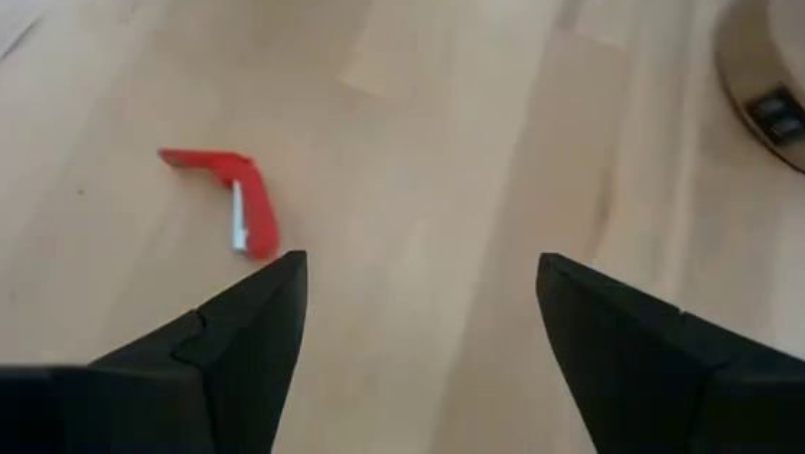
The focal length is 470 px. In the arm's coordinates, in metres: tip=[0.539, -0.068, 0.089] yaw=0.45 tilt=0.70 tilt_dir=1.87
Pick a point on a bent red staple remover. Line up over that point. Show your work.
Bent red staple remover: pixel (257, 210)
Going straight down, the gripper lands at: (381, 311)
Gap right in the image ≈ -0.054 m
Gap up in the image ≈ 0.038 m
Image right, in the arm's axes = (cos(yaw), sin(yaw)) = (cos(0.45), sin(0.45)) = (0.900, 0.435)
Image up, in the arm's axes = (-sin(yaw), cos(yaw)) = (-0.435, 0.900)
Move = gap right * image right + gap up * image up = -0.054 * (0.900, 0.435) + 0.038 * (-0.435, 0.900) = (-0.065, 0.011) m
New position = tip + move = (0.539, -0.068) + (-0.065, 0.011) = (0.474, -0.057) m
Length of the move = sqrt((-0.065)^2 + 0.011^2) = 0.066 m
Lined up to begin with (within 0.02 m)? 0.066 >= 0.02, so no
